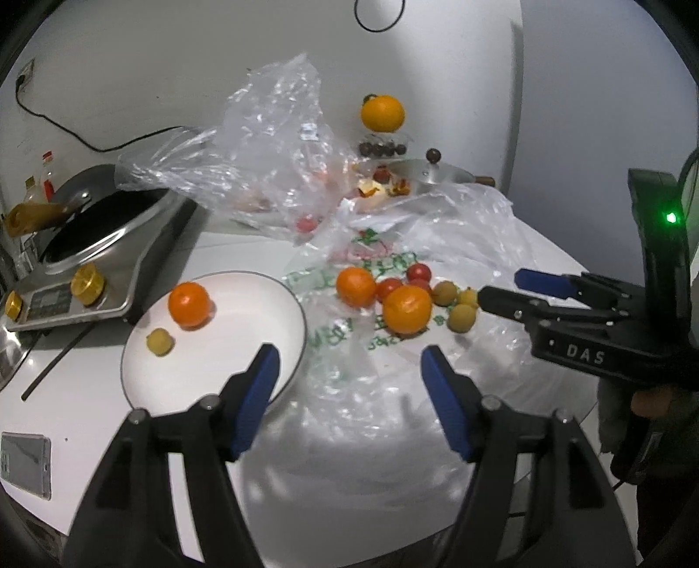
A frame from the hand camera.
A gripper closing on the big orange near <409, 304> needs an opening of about forty-two millimetres.
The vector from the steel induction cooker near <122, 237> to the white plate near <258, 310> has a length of two hundred fourteen millimetres.
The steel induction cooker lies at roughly two hundred forty-five millimetres from the camera.
